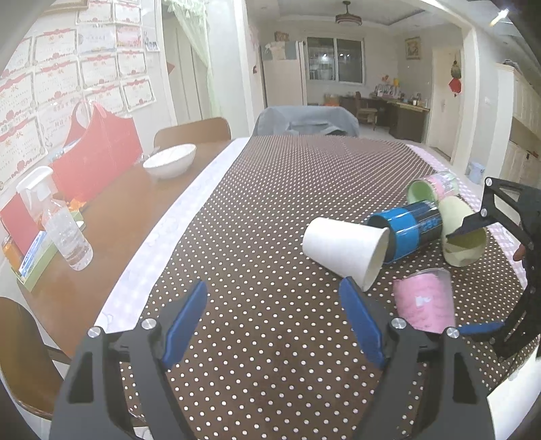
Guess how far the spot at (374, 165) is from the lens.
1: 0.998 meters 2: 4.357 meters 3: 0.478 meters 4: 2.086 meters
3: 0.478 meters

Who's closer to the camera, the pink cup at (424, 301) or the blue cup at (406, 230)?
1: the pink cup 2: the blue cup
1: the pink cup

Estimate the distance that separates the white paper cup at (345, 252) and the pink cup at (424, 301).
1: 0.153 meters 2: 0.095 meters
2: 0.095 meters

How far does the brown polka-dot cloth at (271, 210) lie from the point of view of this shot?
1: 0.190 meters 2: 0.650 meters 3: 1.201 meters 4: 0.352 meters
4: 0.352 meters

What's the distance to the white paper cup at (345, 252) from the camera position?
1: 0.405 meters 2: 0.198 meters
2: 0.198 meters

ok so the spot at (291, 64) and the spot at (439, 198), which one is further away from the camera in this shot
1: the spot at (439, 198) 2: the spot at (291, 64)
2: the spot at (291, 64)

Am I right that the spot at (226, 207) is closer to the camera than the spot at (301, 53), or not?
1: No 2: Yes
2: Yes

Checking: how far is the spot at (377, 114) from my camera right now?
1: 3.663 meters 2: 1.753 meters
1: 3.663 meters

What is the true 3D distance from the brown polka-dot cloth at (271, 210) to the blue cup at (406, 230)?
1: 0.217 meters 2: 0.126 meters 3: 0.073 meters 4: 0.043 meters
1: 0.217 meters

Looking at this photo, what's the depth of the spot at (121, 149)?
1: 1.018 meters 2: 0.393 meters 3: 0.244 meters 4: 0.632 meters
4: 0.632 meters

